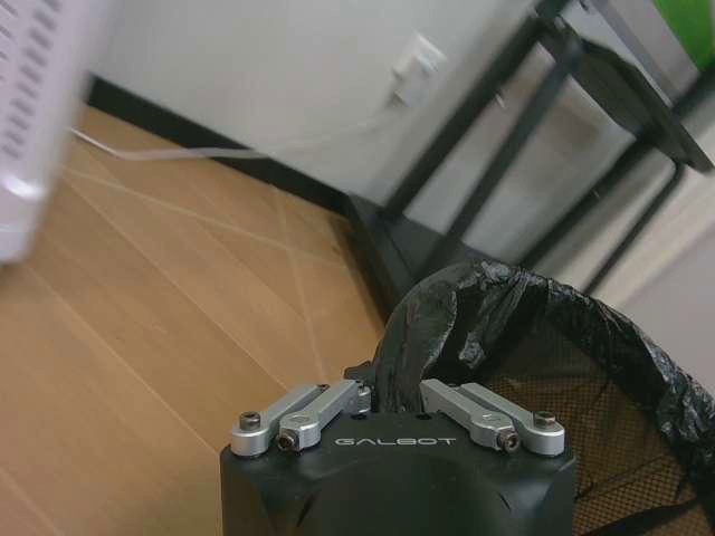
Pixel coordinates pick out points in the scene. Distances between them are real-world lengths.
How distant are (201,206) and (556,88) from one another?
649mm

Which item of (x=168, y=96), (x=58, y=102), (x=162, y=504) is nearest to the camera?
(x=58, y=102)

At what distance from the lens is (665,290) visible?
1.425 m

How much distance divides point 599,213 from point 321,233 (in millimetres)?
819

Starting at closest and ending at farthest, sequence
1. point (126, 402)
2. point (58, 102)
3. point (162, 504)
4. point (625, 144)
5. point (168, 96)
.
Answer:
point (58, 102)
point (162, 504)
point (126, 402)
point (168, 96)
point (625, 144)

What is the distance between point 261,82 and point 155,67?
7.58 inches

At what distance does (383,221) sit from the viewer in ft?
3.313

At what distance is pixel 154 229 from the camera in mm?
662

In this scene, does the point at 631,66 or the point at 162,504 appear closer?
the point at 162,504

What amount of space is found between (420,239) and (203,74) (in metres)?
0.593

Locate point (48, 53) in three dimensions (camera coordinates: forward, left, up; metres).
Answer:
(0.318, 0.225, 0.161)

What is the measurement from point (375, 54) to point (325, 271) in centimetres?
45.5

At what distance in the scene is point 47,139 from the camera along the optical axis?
0.363 m

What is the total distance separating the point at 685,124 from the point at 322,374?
3.839 ft

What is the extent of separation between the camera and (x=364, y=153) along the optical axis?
3.387 ft

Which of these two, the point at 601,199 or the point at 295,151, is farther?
the point at 601,199

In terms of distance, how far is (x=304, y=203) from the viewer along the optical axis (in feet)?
3.432

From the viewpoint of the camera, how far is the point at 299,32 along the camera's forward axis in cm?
82.8

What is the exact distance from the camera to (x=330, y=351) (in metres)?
0.695

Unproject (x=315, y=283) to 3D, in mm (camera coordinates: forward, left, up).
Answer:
(818, 78, -17)

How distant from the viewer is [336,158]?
102.1 cm

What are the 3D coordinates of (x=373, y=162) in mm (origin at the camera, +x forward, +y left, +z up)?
(1055, -38, 268)

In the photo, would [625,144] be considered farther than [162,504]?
Yes
